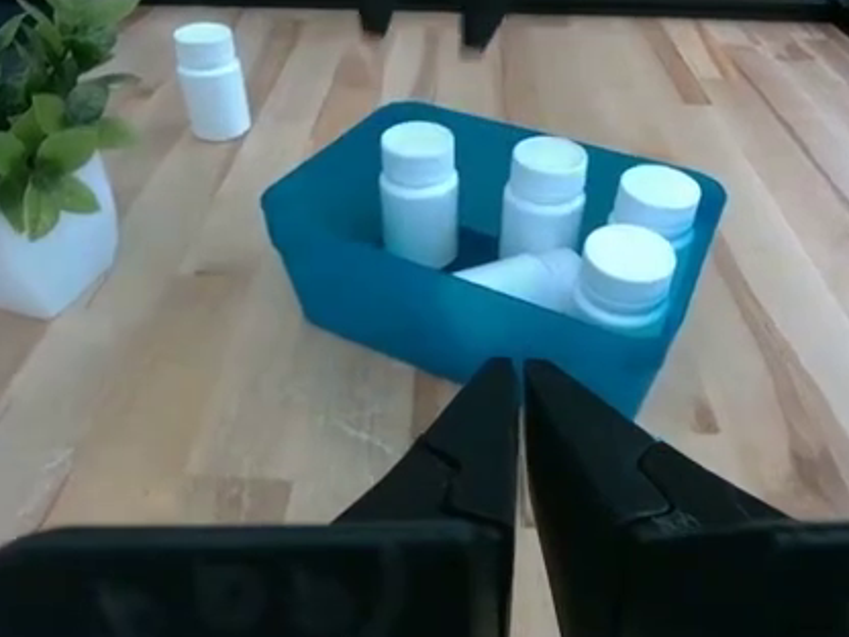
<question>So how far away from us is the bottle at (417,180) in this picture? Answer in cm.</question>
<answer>31.9 centimeters.</answer>
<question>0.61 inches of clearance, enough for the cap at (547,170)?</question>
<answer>No.</answer>
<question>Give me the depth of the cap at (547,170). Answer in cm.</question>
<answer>30.5 centimeters.</answer>
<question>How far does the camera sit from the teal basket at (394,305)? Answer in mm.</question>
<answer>282 millimeters.</answer>
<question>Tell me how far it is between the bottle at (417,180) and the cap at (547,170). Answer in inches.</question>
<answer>2.5 inches.</answer>
